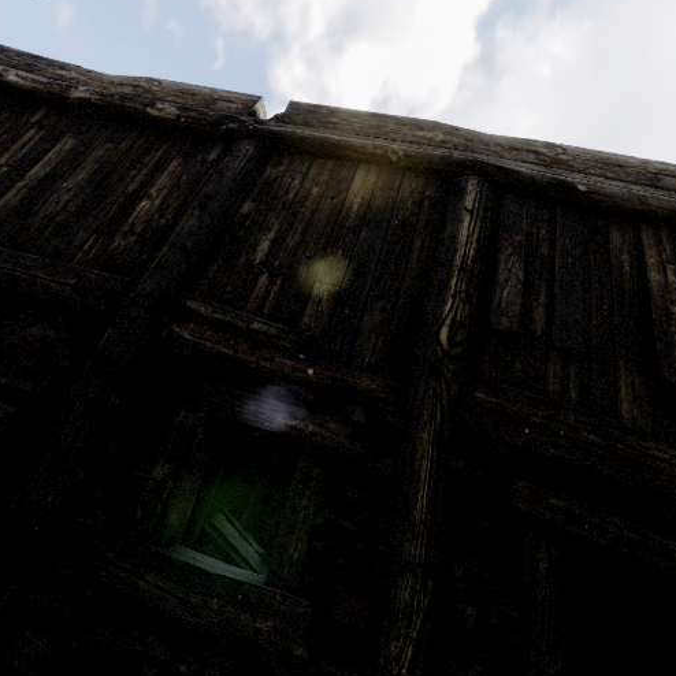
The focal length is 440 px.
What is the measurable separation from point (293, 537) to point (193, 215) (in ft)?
9.45

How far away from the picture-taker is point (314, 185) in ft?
14.4

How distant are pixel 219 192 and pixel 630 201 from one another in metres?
3.76

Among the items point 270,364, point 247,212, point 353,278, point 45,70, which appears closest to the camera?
point 270,364

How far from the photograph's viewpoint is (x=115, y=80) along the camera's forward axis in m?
5.24

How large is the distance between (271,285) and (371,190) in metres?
1.44

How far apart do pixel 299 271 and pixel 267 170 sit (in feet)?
4.56

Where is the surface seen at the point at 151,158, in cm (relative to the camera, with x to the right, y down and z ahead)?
(-205, -196, 458)

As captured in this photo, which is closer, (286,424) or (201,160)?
(286,424)

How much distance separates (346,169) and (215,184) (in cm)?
134

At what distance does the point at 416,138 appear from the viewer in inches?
184

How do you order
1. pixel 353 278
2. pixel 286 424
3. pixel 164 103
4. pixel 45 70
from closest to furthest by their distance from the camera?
pixel 286 424 → pixel 353 278 → pixel 164 103 → pixel 45 70

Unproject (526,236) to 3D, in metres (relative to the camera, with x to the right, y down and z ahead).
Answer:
(1.68, -0.92, 4.10)

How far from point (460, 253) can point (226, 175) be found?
237 centimetres

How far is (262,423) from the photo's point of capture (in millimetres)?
3097

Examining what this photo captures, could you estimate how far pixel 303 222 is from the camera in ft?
13.5

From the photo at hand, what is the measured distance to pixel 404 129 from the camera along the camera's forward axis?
4.76 meters

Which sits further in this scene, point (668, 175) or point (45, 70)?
point (45, 70)

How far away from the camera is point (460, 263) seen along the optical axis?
3.76 meters

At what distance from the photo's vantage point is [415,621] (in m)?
2.55

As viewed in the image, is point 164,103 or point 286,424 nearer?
point 286,424

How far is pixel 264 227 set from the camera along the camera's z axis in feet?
13.3

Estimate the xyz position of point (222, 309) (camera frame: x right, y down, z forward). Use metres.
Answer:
(-0.97, -0.23, 3.56)
